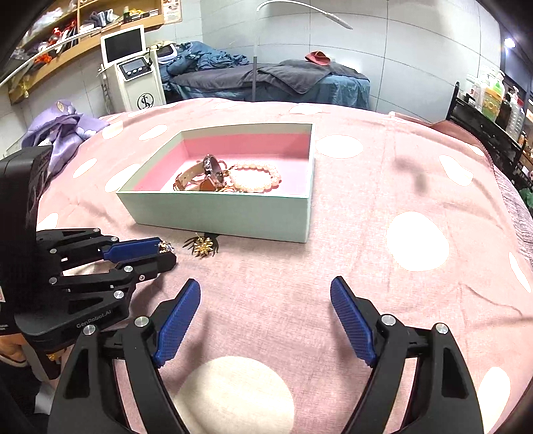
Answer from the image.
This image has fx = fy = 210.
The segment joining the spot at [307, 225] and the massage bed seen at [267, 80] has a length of 85 centimetres.
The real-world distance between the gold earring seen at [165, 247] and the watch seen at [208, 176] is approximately 9 centimetres.
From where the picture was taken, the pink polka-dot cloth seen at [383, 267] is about 14 centimetres away.
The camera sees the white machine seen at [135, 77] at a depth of 89 centimetres.
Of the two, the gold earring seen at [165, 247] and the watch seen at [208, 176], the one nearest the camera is the gold earring.
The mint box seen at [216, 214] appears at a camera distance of 16 centimetres.
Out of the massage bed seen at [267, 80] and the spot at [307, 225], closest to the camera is the spot at [307, 225].
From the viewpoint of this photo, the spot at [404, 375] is 8 centimetres away.
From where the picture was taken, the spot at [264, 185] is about 22 centimetres away.
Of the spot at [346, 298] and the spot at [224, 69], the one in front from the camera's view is the spot at [346, 298].
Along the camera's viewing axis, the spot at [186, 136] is 27 centimetres out.
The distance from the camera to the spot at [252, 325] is 12 centimetres.
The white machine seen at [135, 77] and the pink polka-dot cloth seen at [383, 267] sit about 160 centimetres from each other.
